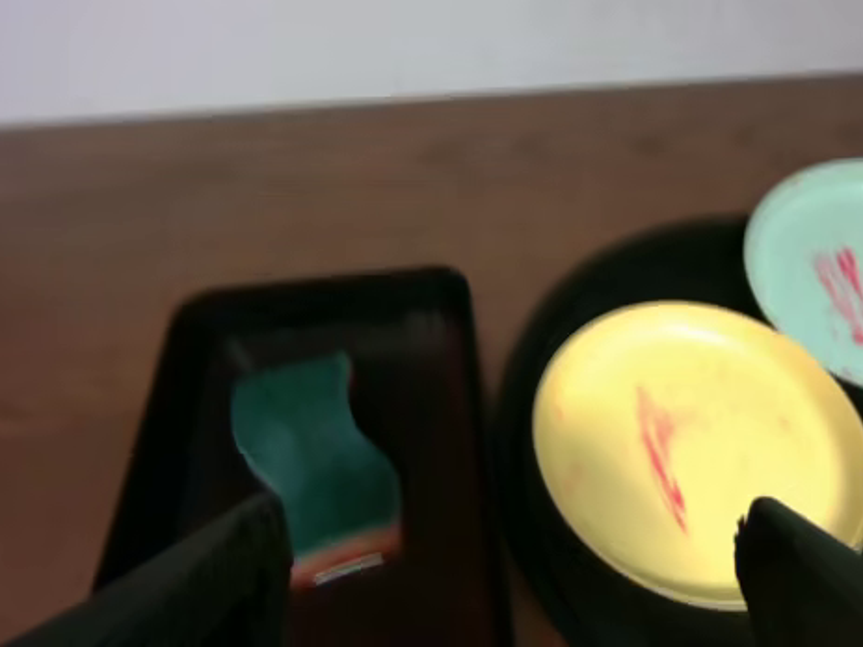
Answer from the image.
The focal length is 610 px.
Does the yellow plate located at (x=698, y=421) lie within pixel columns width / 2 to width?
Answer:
Yes
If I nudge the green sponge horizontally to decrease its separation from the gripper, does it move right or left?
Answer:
Right
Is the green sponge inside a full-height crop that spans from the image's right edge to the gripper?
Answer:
No
